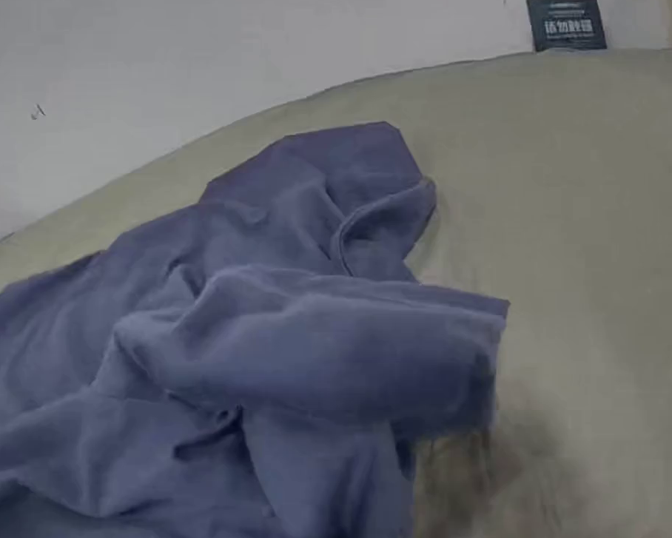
[request] Along the viewing direction, how far away is the spot at x=350, y=52?
[reply] ~86.3 cm
[request] Report the depth value at the spot at x=101, y=454.
[reply] ~17.0 cm
[request] Say the depth of the spot at x=35, y=433.
[reply] ~18.1 cm
[request] Give me the depth of the spot at x=462, y=83.
[reply] ~59.3 cm
[request] Now determine: the spot at x=48, y=146 or the spot at x=586, y=72, which is farther from the camera?
[reply] the spot at x=48, y=146
